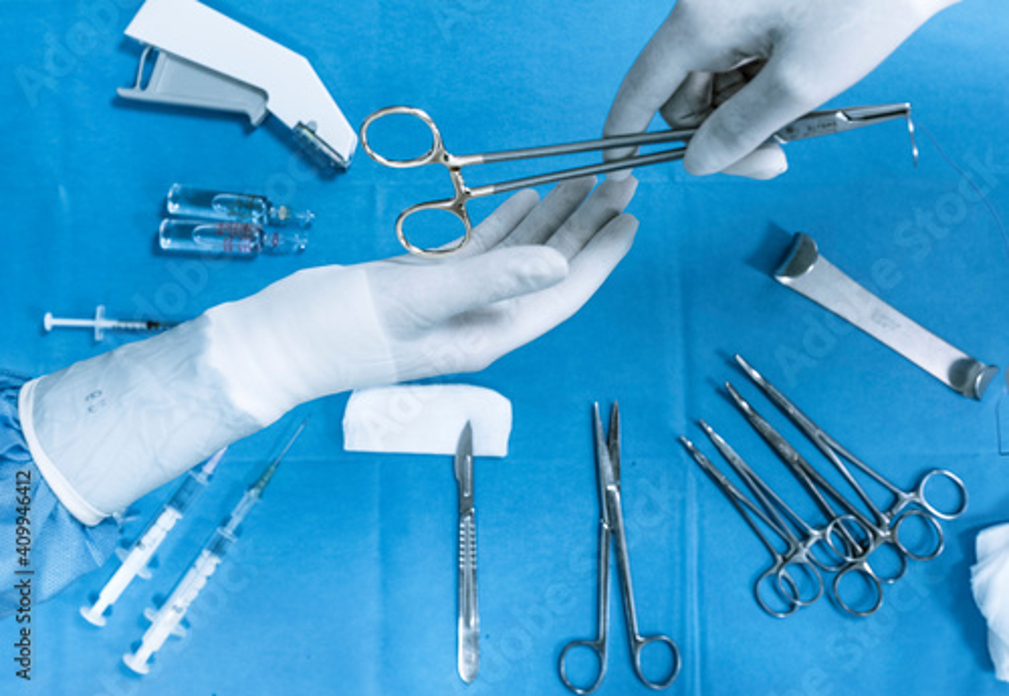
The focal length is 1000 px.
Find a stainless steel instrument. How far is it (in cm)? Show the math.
Location: (467, 563)
Edges: (467, 422), (469, 682)
Size in the image = sqrt((469 - 467)^2 + (682 - 422)^2) = 260 px
Real size: about 14.9 cm
Depth = focal length * real size / size in the image = 1000 * 14.9 / 260 = 57.3 cm
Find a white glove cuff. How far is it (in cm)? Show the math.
Location: (128, 420)
Edges: (37, 462), (220, 380)
Size in the image = sqrt((220 - 37)^2 + (462 - 380)^2) = 201 px
Real size: about 9.4 cm
Depth = focal length * real size / size in the image = 1000 * 9.4 / 201 = 46.8 cm
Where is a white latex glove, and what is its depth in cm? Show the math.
Location: (317, 343)
Edges: (33, 452), (632, 222)
Size in the image = sqrt((632 - 33)^2 + (452 - 222)^2) = 642 px
Real size: about 29.9 cm
Depth = focal length * real size / size in the image = 1000 * 29.9 / 642 = 46.6 cm
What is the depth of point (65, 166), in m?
0.61
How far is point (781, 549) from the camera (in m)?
0.59
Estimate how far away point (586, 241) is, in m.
0.53
